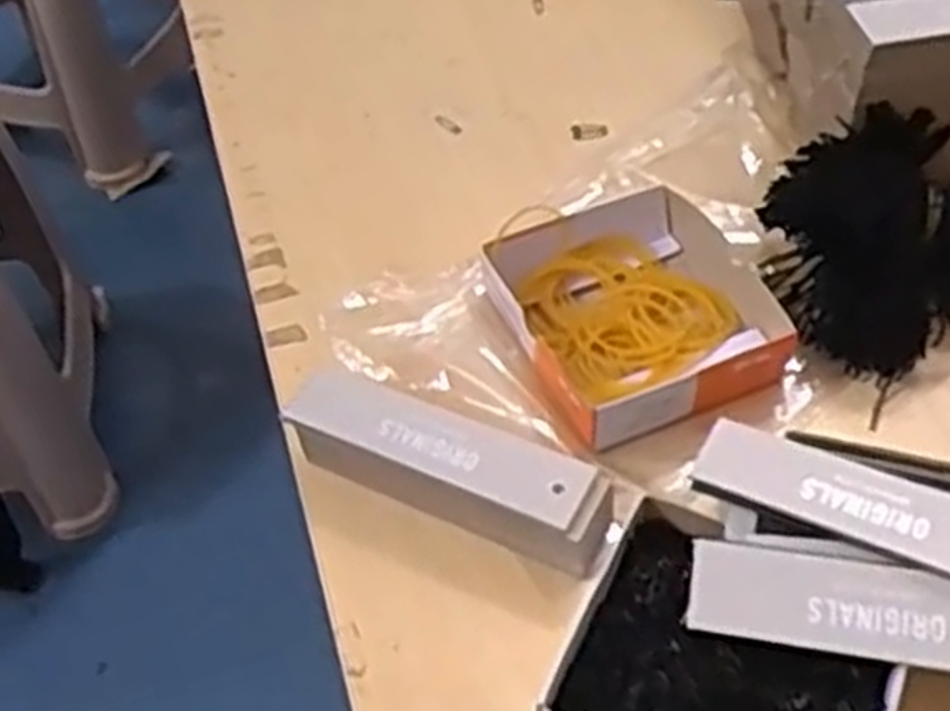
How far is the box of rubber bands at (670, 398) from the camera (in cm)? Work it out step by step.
Edges: (528, 360), (754, 271)
True span ≈ 11.0 cm
Span in the image = √((754 − 528)² + (360 − 271)²) = 243 px
Focal length ≈ 1180 px
Distance from the camera = focal length × true span / span in the image = 1180 × 11.0 / 243 = 53.4 cm
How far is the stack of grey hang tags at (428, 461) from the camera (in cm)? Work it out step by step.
Edges: (290, 404), (607, 530)
True span ≈ 13.9 cm
Span in the image = √((607 − 290)² + (530 − 404)²) = 341 px
Distance from the camera = focal length × true span / span in the image = 1180 × 13.9 / 341 = 48.1 cm
